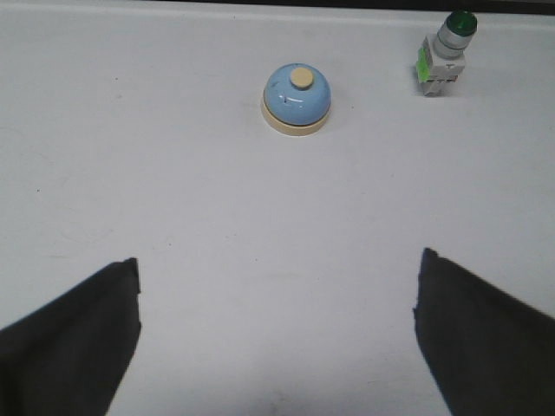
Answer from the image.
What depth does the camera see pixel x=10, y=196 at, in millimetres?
The camera is 330mm from pixel x=10, y=196.
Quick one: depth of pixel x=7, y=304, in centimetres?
It's roughly 30cm from the lens.
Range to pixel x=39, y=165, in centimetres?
Pixel x=39, y=165 sits about 34cm away.
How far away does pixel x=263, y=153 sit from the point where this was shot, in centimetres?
Somewhere near 37cm.
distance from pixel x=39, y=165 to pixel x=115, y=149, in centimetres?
I get 6cm.
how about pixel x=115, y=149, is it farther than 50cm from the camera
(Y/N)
N
